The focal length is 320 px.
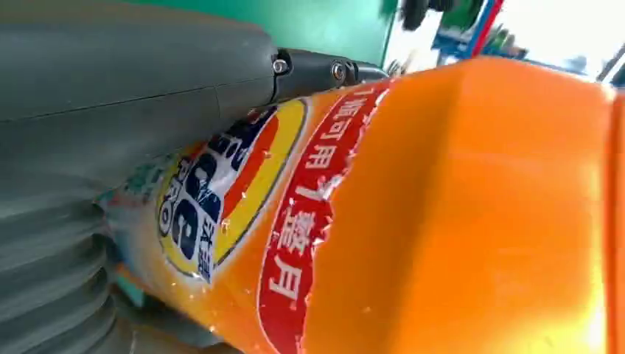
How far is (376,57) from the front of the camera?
80.8 centimetres
